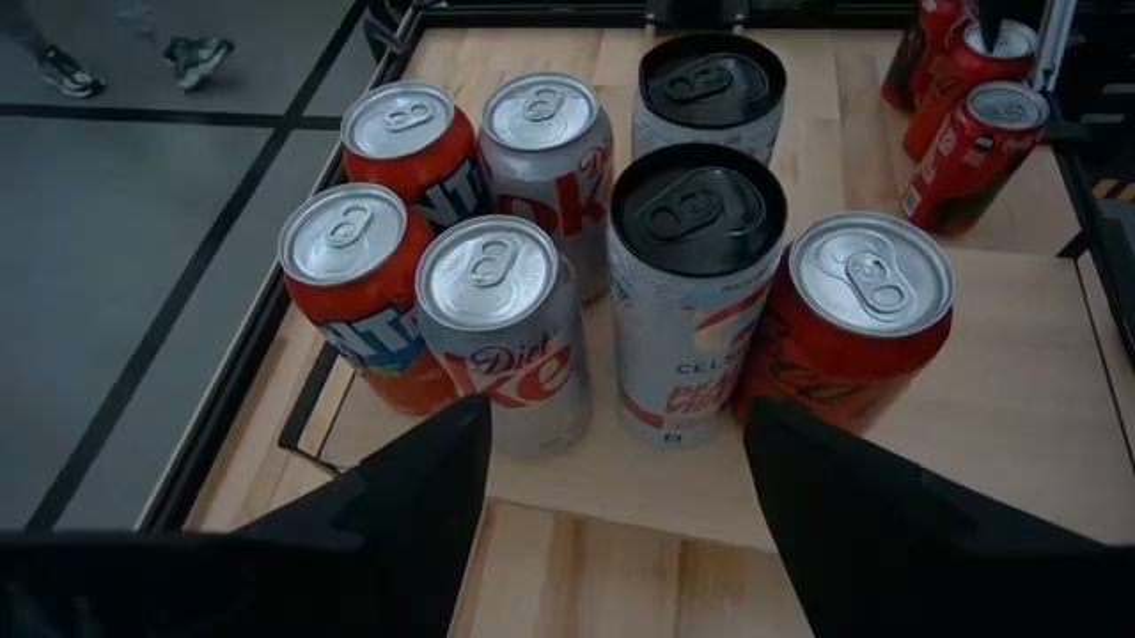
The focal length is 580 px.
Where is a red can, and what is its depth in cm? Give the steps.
Position in the image: (986, 140)
Opposite edges: (940, 130), (1004, 180)
Apparent size = sqrt((1004 - 940)**2 + (180 - 130)**2) = 81 px
Actual size ~ 6.3 cm
Distance from the camera = focal length * actual size / apparent size = 580 * 6.3 / 81 = 45.1 cm
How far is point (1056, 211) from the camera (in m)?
0.522
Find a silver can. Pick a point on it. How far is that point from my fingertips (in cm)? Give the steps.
Where the fingertips would meet: at (624, 424), depth ~ 11.0 cm
Silver can: at (499, 298), depth ~ 20.3 cm
Forward = object depth - fingertip depth = 20.3 - 11.0 = 9.3 cm
Right of the fingertips ~ -3.5 cm
Down from the fingertips ~ -2.8 cm
Total distance = sqrt(forward**2 + right**2 + down**2) = sqrt(9.3**2 + (-3.5)**2 + (-2.8)**2) = 10.3 cm
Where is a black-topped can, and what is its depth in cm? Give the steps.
Position in the image: (712, 77)
Opposite edges: (637, 94), (782, 100)
Apparent size = sqrt((782 - 637)**2 + (100 - 94)**2) = 145 px
Actual size ~ 5.1 cm
Distance from the camera = focal length * actual size / apparent size = 580 * 5.1 / 145 = 20.4 cm
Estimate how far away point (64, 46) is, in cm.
240.0
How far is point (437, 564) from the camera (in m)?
0.076
